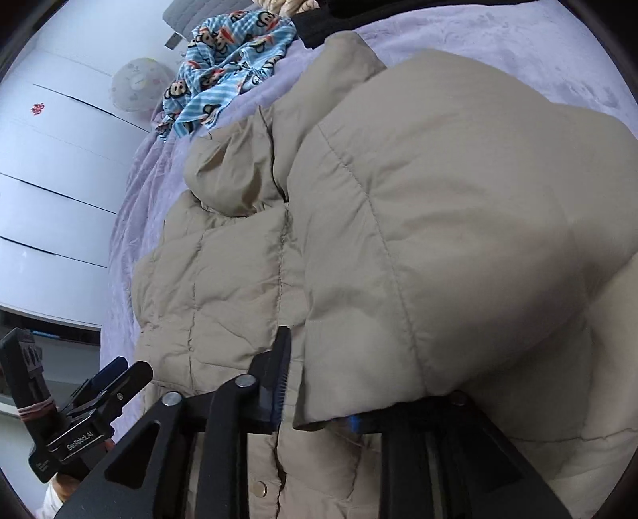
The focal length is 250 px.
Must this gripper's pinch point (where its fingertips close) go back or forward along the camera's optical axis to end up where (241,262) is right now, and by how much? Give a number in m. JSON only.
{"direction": "forward", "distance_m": 0.039}

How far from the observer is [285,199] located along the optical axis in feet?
0.585

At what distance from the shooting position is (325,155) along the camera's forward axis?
10.6 centimetres

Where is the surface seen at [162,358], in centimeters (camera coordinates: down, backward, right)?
(8.8, -20.7, -15.3)

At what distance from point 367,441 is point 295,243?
0.122 meters

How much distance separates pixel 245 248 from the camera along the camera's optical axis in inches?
6.67

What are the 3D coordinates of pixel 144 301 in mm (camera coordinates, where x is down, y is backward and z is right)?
(37, -258, -210)

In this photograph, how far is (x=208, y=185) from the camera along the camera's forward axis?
0.199m

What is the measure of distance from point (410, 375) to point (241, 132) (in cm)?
21.6

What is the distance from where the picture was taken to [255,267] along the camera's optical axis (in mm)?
160

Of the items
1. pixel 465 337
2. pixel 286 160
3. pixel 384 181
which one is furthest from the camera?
pixel 286 160

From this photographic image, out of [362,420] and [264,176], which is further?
[264,176]

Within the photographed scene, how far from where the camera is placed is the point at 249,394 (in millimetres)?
70

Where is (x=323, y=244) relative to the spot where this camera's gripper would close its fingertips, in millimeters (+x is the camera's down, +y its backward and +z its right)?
(-48, 25, 4)

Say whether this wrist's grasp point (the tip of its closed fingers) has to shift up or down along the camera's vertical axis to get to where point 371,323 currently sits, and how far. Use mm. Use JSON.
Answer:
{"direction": "up", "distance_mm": 20}

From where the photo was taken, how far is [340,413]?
0.073m

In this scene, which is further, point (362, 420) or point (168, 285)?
point (168, 285)

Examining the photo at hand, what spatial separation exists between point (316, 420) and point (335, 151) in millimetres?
115

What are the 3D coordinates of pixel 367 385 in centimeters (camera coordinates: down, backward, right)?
(3.5, -6.8, 1.7)

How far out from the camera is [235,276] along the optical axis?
16.8 cm

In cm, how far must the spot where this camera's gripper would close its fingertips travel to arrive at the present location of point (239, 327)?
5.6

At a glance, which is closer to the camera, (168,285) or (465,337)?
(465,337)

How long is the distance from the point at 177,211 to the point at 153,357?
16.8 centimetres

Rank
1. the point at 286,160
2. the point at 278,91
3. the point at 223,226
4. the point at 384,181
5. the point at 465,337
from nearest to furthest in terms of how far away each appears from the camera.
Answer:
the point at 465,337, the point at 384,181, the point at 286,160, the point at 223,226, the point at 278,91

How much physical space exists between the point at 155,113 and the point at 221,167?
1.039 meters

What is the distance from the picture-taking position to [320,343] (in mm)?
97

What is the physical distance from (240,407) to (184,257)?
186 mm
